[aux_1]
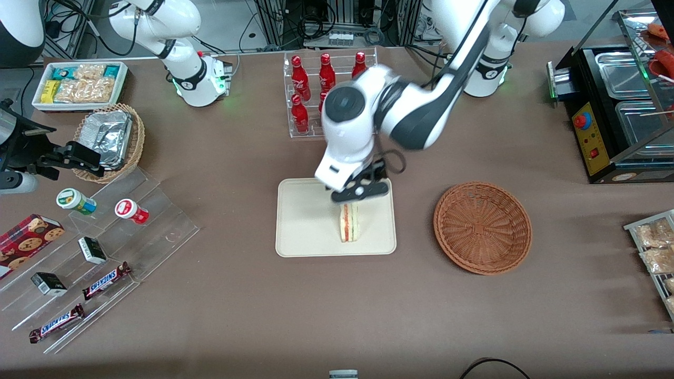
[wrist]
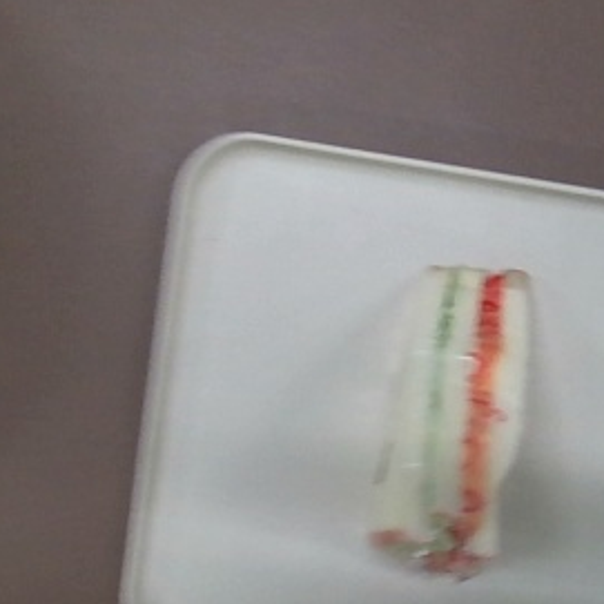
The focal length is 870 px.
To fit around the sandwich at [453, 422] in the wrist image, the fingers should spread 2.5 inches.
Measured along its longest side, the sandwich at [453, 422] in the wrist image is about 5.8 inches.
